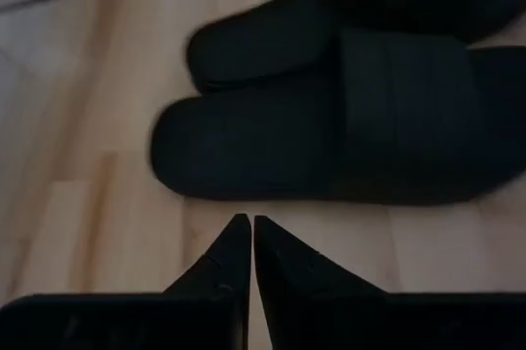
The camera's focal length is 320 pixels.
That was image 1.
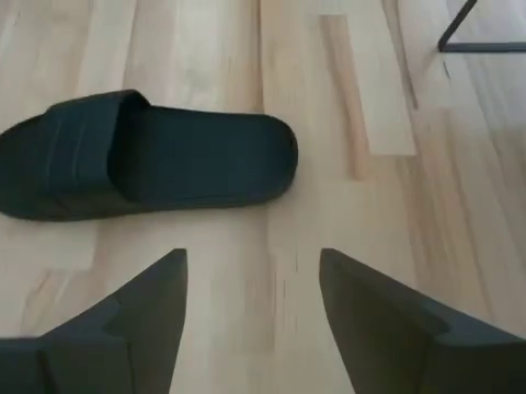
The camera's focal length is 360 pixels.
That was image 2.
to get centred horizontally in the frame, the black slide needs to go right.
